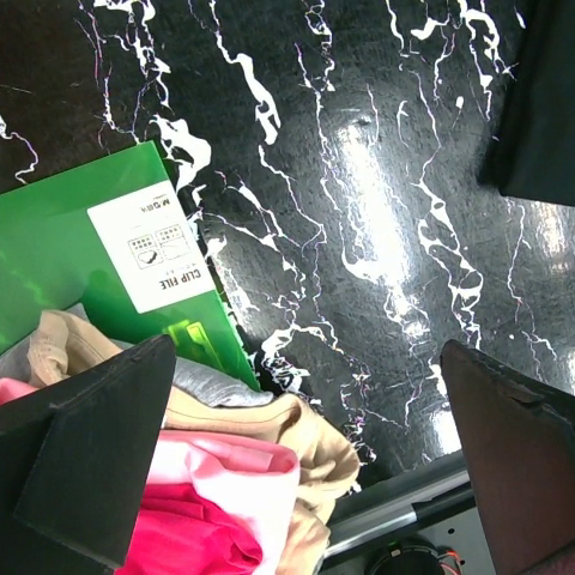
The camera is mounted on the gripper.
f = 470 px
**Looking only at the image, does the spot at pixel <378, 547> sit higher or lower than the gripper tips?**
In the image, the spot at pixel <378, 547> appears lower than the gripper tips.

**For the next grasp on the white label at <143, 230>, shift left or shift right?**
I'm going with left.

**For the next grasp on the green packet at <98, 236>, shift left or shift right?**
I'm going with left.

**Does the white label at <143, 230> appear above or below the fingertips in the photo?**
In the photo, the white label at <143, 230> is above the fingertips.

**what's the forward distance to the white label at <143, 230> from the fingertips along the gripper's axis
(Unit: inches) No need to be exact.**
Approx. 5 inches.

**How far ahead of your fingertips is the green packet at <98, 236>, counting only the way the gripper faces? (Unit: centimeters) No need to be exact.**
The green packet at <98, 236> is 12 centimeters ahead.

